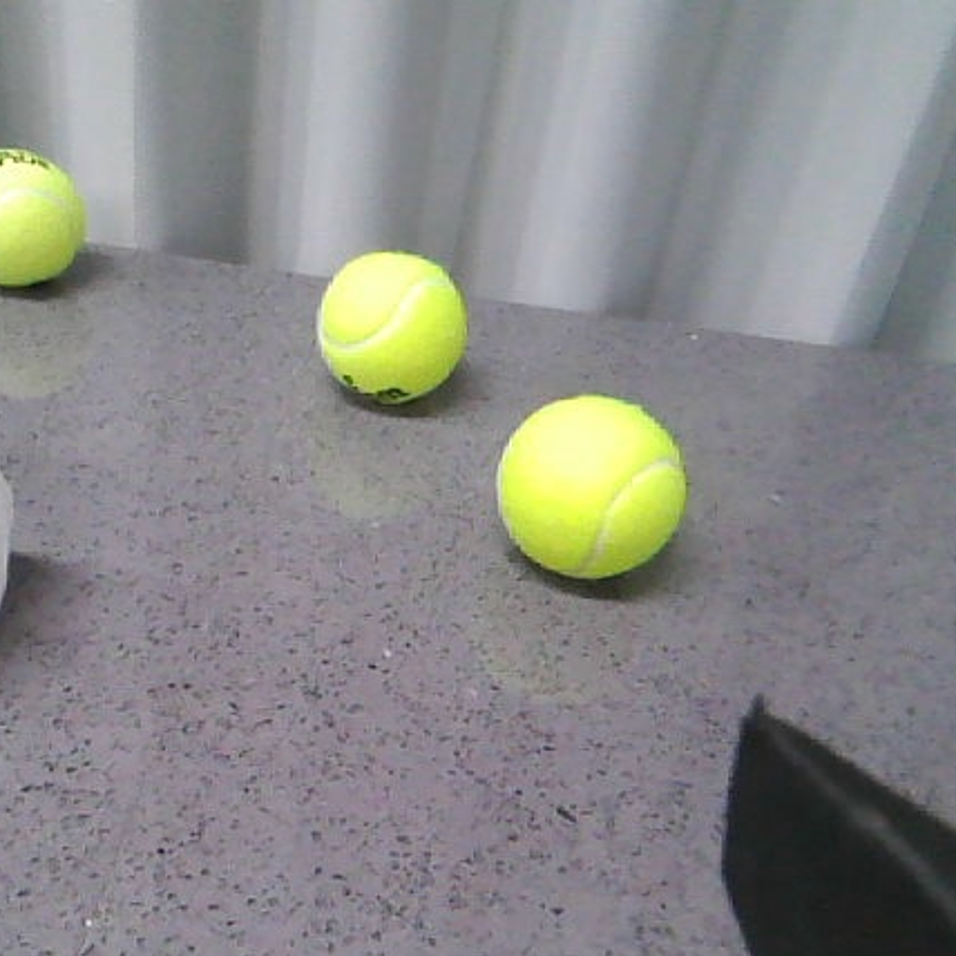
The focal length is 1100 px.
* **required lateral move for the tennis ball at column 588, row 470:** right
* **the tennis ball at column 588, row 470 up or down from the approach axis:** down
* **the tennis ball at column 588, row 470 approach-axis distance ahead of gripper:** 10.4in
